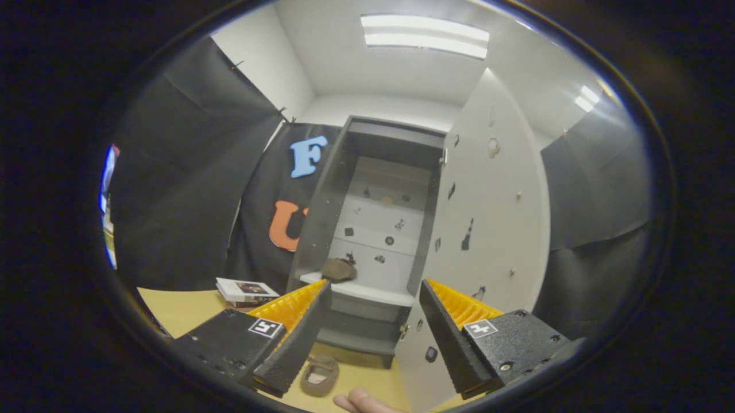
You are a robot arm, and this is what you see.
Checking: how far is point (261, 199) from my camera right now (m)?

1.020 metres

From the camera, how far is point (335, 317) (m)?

0.616 metres

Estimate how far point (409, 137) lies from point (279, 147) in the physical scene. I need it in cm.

100.8 centimetres

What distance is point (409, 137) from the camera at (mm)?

646 millimetres

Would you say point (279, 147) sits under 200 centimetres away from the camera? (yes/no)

Yes

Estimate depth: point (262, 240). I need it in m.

0.943 metres

